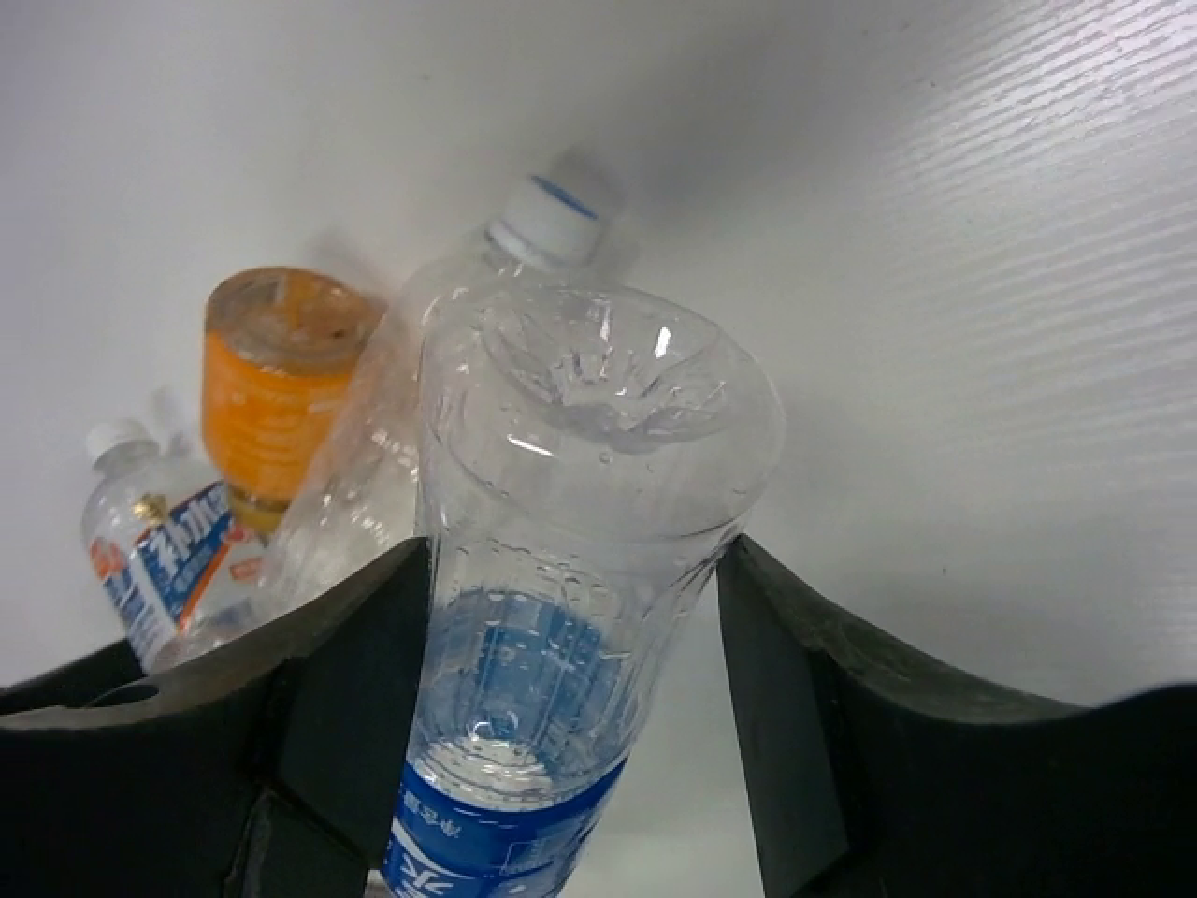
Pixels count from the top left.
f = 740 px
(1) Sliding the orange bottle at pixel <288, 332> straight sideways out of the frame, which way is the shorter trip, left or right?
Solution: left
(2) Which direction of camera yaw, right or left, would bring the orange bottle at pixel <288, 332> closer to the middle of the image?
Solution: left
